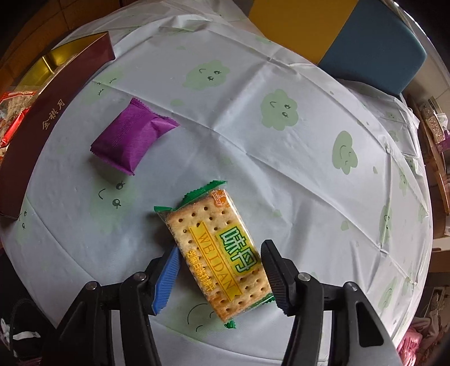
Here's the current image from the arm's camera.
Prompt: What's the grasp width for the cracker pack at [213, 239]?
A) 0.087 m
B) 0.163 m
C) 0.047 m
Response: C

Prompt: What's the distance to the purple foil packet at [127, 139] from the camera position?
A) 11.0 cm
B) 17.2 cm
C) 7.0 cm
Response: A

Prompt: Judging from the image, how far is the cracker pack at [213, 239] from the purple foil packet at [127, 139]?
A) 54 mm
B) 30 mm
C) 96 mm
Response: C

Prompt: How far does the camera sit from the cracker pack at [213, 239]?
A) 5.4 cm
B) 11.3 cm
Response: B

